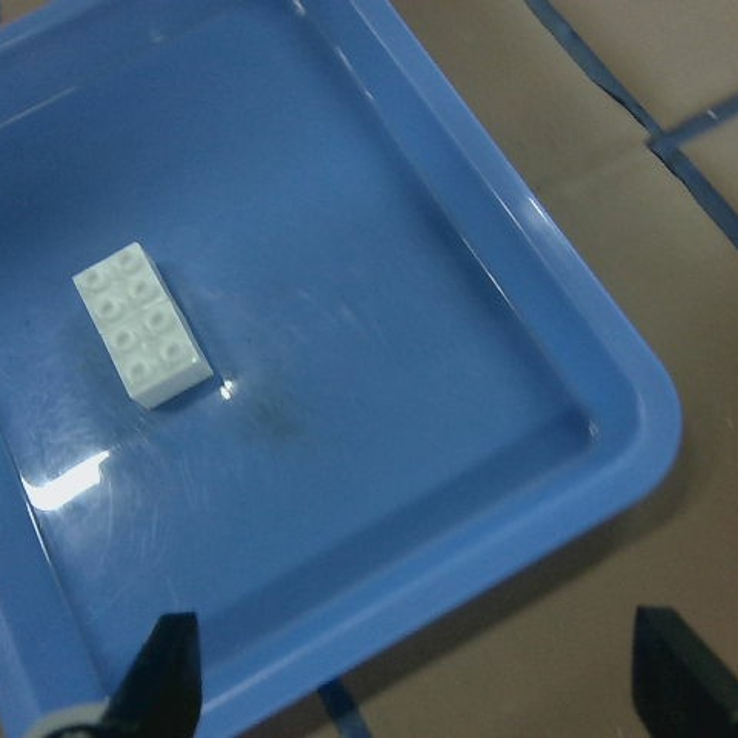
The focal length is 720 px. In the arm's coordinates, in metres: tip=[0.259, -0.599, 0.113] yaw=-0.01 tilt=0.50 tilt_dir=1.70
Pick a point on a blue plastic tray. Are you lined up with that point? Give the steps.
Blue plastic tray: at (434, 403)
Going straight down, the gripper lands at: (420, 638)
Error right in the picture: about 0.011 m
Error up in the picture: about 0.089 m
Picture right, in the arm's axes = (cos(yaw), sin(yaw)) = (cos(-0.01), sin(-0.01)) = (1.000, -0.010)
Picture up, in the arm's axes = (-sin(yaw), cos(yaw)) = (0.010, 1.000)
Move = error right * picture right + error up * picture up = 0.011 * (1.000, -0.010) + 0.089 * (0.010, 1.000) = (0.012, 0.089) m
New position = tip + move = (0.259, -0.599) + (0.012, 0.089) = (0.271, -0.510) m
Distance to move = sqrt(0.012^2 + 0.089^2) = 0.090 m
Lined up (within 0.02 m)? 0.090 >= 0.02, so no
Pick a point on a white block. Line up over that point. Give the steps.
White block: at (160, 362)
Going straight down, the gripper lands at: (420, 638)
Error right in the picture: about -0.099 m
Error up in the picture: about 0.107 m
Picture right, in the arm's axes = (cos(yaw), sin(yaw)) = (cos(-0.01), sin(-0.01)) = (1.000, -0.010)
Picture up, in the arm's axes = (-sin(yaw), cos(yaw)) = (0.010, 1.000)
Move = error right * picture right + error up * picture up = -0.099 * (1.000, -0.010) + 0.107 * (0.010, 1.000) = (-0.098, 0.108) m
New position = tip + move = (0.259, -0.599) + (-0.098, 0.108) = (0.161, -0.491) m
Distance to move = sqrt((-0.098)^2 + 0.108^2) = 0.146 m
Already lined up (within 0.02 m)? 0.146 >= 0.02, so no
